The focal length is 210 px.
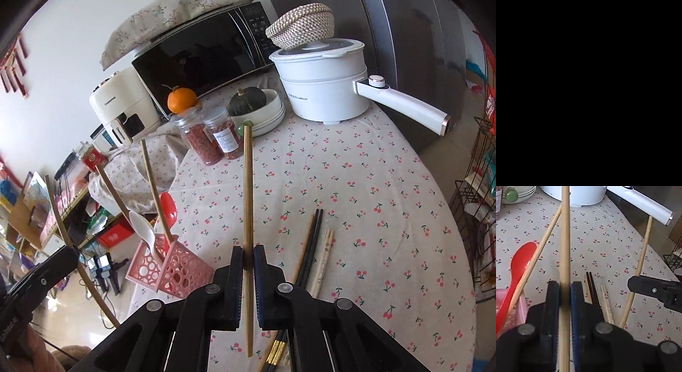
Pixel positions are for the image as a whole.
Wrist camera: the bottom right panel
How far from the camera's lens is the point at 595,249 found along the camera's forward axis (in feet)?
1.602

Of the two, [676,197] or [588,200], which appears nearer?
[588,200]

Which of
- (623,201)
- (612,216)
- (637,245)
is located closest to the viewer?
(637,245)

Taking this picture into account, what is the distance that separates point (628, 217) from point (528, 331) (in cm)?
96.0

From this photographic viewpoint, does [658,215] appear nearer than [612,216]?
Yes

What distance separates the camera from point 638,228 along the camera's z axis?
3.851ft

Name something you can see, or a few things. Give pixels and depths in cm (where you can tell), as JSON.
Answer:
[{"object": "cherry-print tablecloth", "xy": [601, 239], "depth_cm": 51.8}, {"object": "upright pale wooden chopstick", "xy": [565, 232]}]

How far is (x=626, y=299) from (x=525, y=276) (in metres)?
0.248

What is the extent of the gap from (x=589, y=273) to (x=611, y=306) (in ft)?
0.276

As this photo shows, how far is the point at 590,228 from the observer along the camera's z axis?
1.751ft

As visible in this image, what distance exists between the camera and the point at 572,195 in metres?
0.534

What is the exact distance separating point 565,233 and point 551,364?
0.313 ft

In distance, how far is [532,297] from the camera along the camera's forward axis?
35.3 centimetres

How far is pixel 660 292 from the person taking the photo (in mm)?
185

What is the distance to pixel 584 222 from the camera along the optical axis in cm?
53.9

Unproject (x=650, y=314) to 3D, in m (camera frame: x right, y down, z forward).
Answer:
(0.123, 0.073, 0.407)

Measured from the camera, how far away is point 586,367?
7.5 cm

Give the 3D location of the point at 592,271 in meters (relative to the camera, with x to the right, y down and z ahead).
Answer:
(0.007, -0.016, 0.438)
